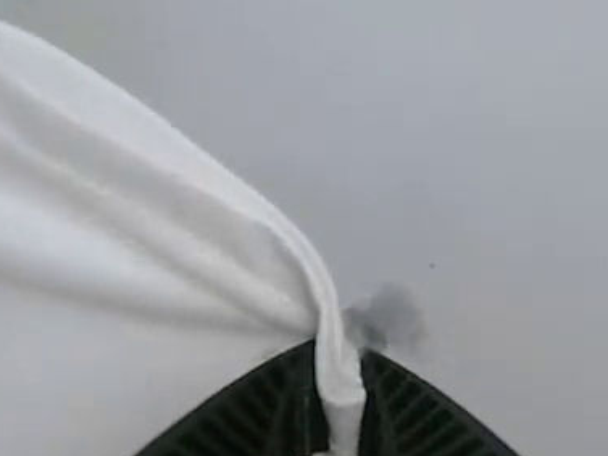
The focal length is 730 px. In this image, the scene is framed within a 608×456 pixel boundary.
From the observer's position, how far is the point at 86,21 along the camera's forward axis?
1.389ft

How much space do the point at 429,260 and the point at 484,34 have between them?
0.393 feet

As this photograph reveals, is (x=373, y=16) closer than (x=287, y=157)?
Yes

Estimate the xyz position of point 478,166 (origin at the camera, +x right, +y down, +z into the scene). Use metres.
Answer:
(0.088, -0.031, 0.359)

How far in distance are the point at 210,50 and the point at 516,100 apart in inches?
6.55

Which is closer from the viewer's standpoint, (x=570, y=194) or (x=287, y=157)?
(x=570, y=194)

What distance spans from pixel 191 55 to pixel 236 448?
0.332 m

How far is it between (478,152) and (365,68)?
7.2 cm

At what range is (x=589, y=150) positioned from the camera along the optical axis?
0.334m

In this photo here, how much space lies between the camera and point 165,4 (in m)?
0.401

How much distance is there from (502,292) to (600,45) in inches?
5.22

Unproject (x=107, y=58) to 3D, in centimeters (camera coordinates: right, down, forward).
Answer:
(-10.9, -9.5, 42.7)

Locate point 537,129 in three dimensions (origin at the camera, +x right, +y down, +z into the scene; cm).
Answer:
(11.3, -4.8, 34.2)

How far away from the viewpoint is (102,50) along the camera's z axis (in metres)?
0.426

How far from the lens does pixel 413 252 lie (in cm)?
38.6

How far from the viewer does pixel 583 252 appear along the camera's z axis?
1.142 feet

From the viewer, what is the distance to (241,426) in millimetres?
106

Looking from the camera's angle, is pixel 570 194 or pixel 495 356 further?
pixel 495 356

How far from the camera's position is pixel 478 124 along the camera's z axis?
35.3 cm

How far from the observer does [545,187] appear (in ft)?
1.140

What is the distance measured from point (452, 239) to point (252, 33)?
15.0 centimetres
